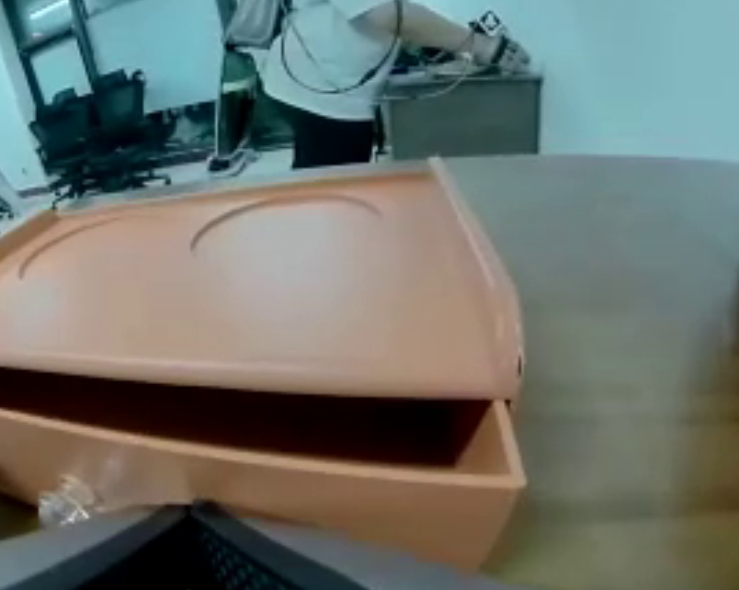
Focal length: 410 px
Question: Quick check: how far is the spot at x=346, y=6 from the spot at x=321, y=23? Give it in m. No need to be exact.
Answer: That's roughly 0.10 m.

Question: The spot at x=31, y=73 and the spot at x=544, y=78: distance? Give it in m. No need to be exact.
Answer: Straight line: 4.86 m.

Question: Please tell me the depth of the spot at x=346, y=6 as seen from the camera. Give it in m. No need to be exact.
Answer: 1.06 m.

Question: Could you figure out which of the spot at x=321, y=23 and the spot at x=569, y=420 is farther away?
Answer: The spot at x=321, y=23 is farther.

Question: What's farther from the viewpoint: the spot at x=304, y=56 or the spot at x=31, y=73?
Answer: the spot at x=31, y=73

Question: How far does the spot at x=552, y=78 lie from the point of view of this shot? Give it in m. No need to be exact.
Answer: Roughly 1.16 m from the viewpoint.

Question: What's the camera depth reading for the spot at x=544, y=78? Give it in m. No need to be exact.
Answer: Its depth is about 1.22 m.

